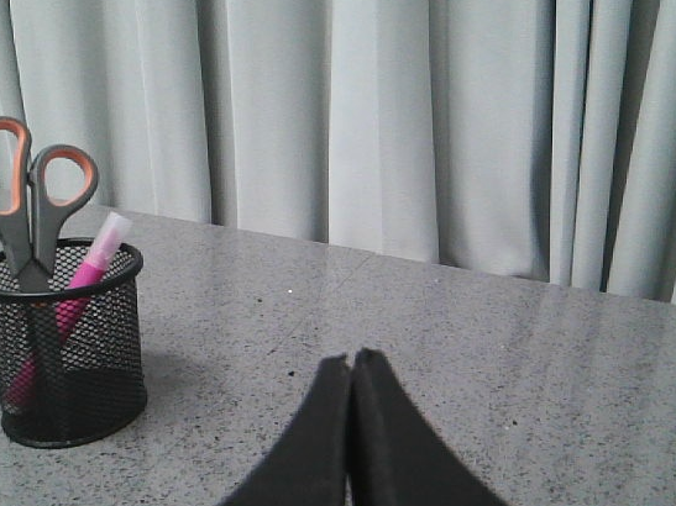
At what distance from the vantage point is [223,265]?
61.6 centimetres

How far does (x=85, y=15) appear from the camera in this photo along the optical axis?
0.74 meters

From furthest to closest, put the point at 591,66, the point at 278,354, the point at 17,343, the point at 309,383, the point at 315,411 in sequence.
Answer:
the point at 591,66
the point at 278,354
the point at 309,383
the point at 17,343
the point at 315,411

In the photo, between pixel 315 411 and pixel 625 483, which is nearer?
pixel 315 411

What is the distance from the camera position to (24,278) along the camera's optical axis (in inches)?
14.30

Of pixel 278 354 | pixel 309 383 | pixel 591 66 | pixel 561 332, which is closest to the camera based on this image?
pixel 309 383

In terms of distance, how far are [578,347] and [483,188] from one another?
0.733ft

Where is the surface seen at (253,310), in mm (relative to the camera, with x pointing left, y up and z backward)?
(72, -49, -524)

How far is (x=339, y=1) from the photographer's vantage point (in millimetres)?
609

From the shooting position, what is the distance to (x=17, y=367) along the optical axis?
0.33m

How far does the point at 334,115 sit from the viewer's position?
65.4 cm

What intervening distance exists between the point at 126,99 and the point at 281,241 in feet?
0.91

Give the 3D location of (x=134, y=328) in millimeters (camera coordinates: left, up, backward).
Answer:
(120, -45, -364)

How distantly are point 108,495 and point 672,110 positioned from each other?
0.54 meters

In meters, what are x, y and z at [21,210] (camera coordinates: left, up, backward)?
(0.191, 0.026, -0.374)

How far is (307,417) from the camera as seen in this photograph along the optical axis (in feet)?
0.29

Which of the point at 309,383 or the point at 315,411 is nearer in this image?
the point at 315,411

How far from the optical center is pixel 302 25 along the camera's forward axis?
0.65 meters

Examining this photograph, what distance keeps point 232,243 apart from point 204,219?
0.10m

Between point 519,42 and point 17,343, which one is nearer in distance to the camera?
point 17,343

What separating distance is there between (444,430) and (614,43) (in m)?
0.39

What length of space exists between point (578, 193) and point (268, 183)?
1.111ft

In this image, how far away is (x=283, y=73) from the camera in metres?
0.66
